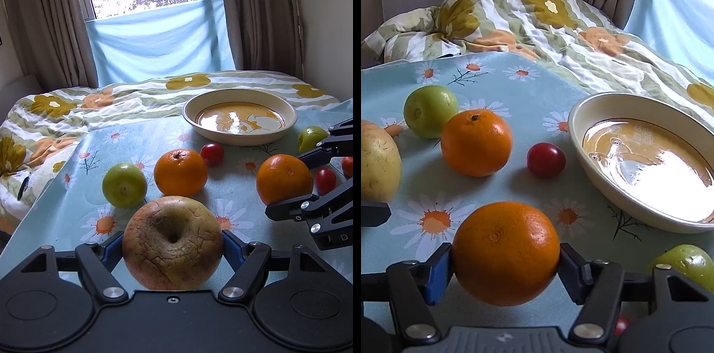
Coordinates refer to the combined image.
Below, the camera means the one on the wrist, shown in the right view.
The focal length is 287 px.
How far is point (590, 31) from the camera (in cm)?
118.3
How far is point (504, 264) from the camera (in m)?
0.115
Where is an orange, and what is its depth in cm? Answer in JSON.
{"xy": [506, 254], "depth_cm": 11.6}
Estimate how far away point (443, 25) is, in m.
1.099
